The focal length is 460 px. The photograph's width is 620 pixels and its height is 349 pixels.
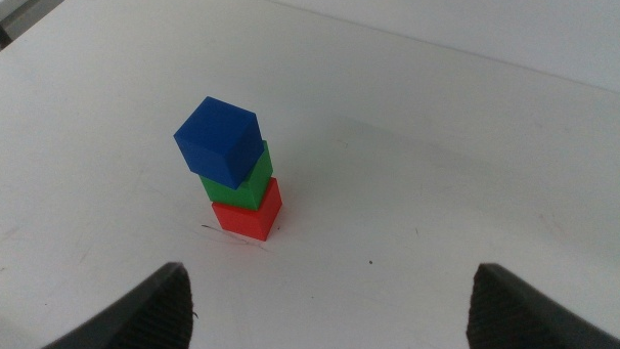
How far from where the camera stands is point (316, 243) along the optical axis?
1.557ft

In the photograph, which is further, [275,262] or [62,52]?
[62,52]

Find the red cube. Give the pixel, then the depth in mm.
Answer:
(251, 217), 446 mm

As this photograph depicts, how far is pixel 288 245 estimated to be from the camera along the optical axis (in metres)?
0.47

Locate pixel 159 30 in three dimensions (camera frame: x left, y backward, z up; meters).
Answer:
(0.231, -0.705, 0.221)

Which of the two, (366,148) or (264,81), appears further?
(264,81)

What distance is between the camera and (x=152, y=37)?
69.6 centimetres

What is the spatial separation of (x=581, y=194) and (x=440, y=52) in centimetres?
25.7

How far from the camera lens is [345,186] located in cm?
51.3

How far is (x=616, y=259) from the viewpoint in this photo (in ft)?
1.47

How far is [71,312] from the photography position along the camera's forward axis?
17.57 inches

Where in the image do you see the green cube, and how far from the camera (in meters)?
(247, 179), 0.405 meters

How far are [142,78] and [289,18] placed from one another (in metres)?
0.23

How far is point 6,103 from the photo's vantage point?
2.067ft

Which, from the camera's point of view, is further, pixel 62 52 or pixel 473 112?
pixel 62 52

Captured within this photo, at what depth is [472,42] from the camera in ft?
2.03

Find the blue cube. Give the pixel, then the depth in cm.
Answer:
(220,139), 37.1 cm

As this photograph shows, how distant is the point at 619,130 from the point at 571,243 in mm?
170

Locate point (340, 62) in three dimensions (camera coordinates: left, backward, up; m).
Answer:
(-0.041, -0.634, 0.153)

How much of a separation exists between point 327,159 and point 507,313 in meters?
0.44
